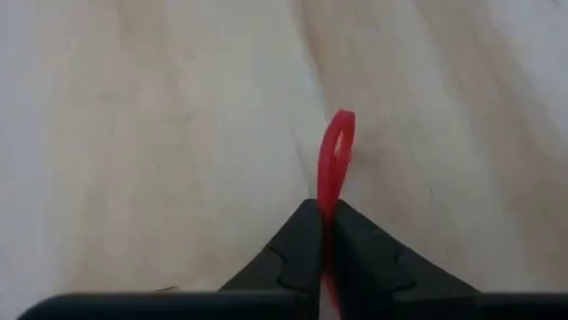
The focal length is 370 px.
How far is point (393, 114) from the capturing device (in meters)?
0.111

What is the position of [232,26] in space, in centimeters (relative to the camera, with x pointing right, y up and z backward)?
(-1.7, 4.3, -11.9)

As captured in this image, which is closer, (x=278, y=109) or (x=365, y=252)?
(x=365, y=252)

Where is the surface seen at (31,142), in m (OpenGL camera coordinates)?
(-0.075, 0.005, -0.109)

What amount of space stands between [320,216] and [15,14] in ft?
0.387

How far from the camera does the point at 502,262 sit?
0.331ft

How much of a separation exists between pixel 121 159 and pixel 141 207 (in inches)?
0.61

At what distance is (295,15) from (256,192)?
0.060 metres

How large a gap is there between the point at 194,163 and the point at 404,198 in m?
0.061

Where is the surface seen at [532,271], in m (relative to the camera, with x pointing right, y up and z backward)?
(0.069, -0.031, -0.100)

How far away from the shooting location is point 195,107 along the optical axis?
112mm

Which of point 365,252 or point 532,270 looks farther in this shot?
point 532,270

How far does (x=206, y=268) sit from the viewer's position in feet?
0.328

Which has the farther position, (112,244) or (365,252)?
(112,244)

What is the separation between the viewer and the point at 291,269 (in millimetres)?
65

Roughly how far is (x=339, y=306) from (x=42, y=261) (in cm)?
8.0

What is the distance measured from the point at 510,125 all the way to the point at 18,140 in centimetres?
14.8

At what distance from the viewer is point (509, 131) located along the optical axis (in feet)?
0.362

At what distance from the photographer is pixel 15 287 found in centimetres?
9.9

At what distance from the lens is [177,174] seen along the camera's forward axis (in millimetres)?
107

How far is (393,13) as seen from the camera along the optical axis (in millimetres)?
120
